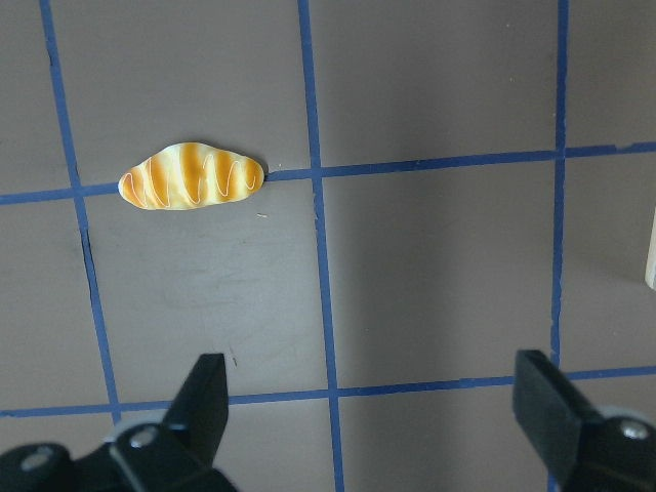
depth at the surface at [373, 162] = 47.2cm
the surface at [105, 158] to the surface at [378, 346] straight line = 33.7cm
the surface at [637, 109] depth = 46.0cm
the surface at [373, 162] to the surface at [247, 247] straight line = 15.3cm
the surface at [261, 355] → the surface at [637, 109] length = 44.9cm
the surface at [401, 44] z-depth = 44.8cm
the surface at [378, 346] observed depth = 51.3cm
